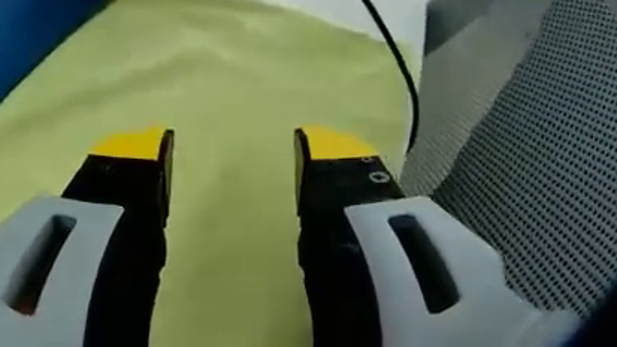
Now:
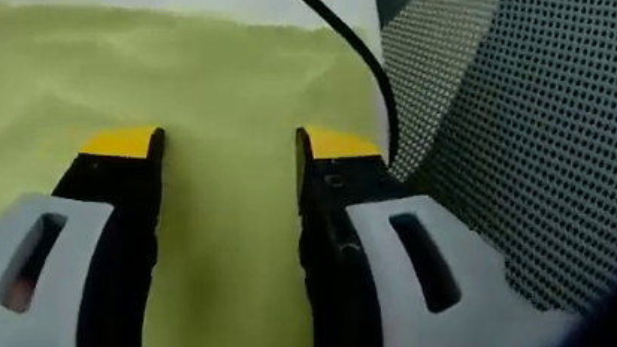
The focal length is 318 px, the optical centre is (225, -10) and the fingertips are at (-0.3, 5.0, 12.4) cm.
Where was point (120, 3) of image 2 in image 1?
out of view
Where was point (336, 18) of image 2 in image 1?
[388, 33]
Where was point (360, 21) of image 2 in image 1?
[405, 39]
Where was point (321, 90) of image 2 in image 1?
[370, 92]
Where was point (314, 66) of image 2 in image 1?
[369, 66]
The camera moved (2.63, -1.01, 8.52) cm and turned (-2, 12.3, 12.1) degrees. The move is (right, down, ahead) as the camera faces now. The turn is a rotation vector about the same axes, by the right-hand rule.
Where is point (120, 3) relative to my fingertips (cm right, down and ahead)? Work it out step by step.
Same point in image 1: out of view, so can't triangulate
Estimated depth ≈ 17.4 cm
Right of the camera ≈ -6.0 cm
Down from the camera ≈ 0.8 cm
Offset = (right, down, depth) - fingertips = (-6.0, 0.8, 17.4) - (-0.3, 5.0, 12.4) = (-5.7, -4.2, 5.0) cm
Between the fingers? no
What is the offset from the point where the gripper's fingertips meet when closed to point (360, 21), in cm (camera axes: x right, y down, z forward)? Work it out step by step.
Same point in image 1: (405, 39)
Lens distortion: too large to triangulate
Estimated depth ≈ 16.2 cm
Right of the camera ≈ 7.4 cm
Down from the camera ≈ 1.7 cm
Offset = (right, down, depth) - fingertips = (7.4, 1.7, 16.2) - (-0.3, 5.0, 12.4) = (7.7, -3.3, 3.8) cm
Between the fingers? no
